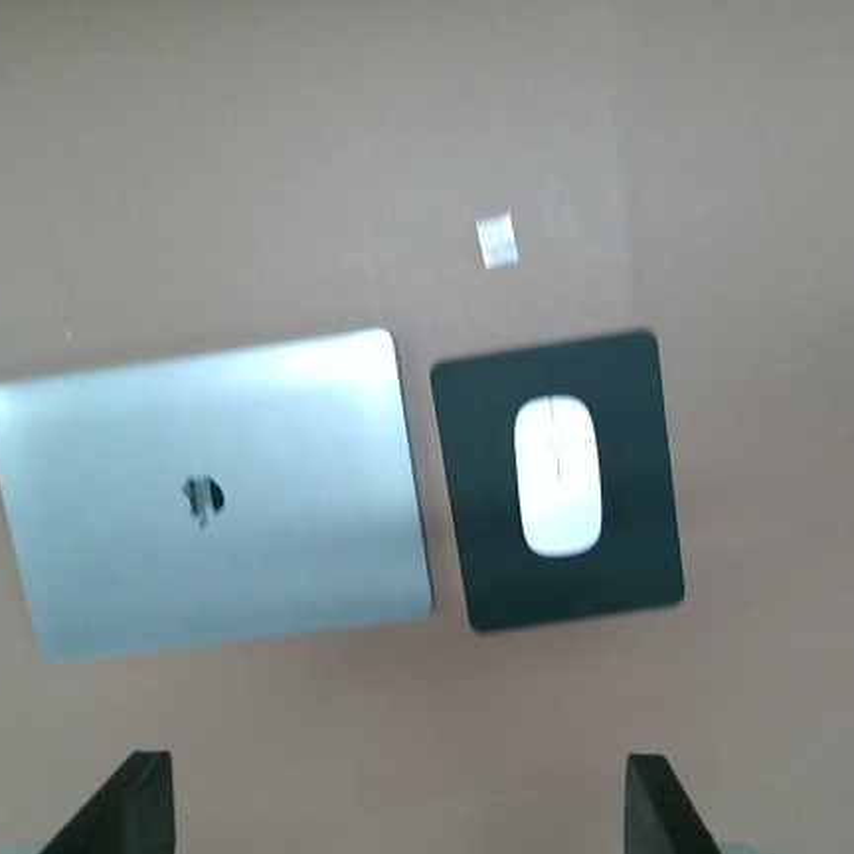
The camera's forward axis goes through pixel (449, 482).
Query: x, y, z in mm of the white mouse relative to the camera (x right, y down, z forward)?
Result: 76, -34, 550
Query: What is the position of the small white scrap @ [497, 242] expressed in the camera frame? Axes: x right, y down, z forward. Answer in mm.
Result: 33, -167, 530
